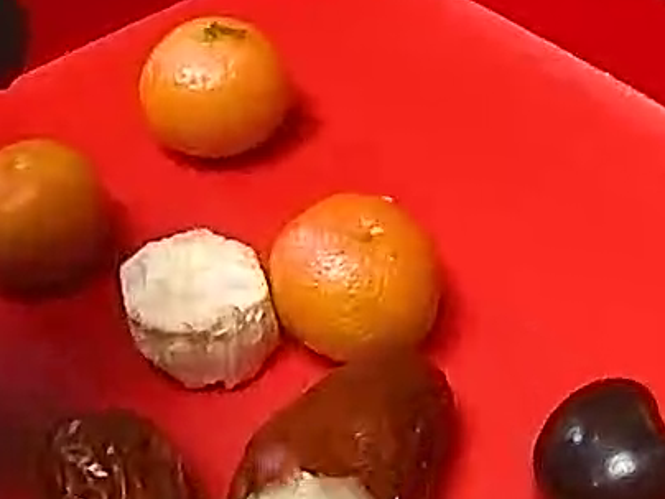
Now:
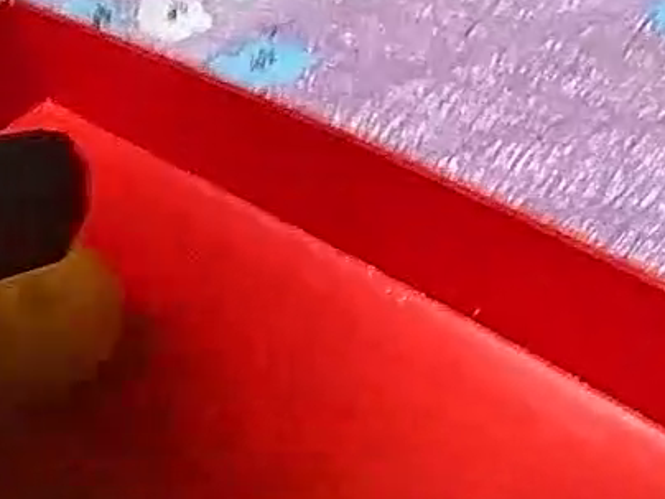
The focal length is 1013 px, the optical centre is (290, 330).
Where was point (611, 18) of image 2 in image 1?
out of view
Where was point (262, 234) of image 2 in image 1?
[526, 42]
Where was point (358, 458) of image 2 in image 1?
[603, 174]
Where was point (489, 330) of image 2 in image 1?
out of view
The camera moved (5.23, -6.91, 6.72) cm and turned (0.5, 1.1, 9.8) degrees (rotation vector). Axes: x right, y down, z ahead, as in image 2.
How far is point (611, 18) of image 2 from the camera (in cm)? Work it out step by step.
Match in image 1: out of view, so can't triangulate
Estimated depth ~ 24.4 cm
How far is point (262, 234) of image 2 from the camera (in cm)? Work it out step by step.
Match in image 1: (526, 42)
Lens distortion: too large to triangulate
Estimated depth ~ 20.8 cm
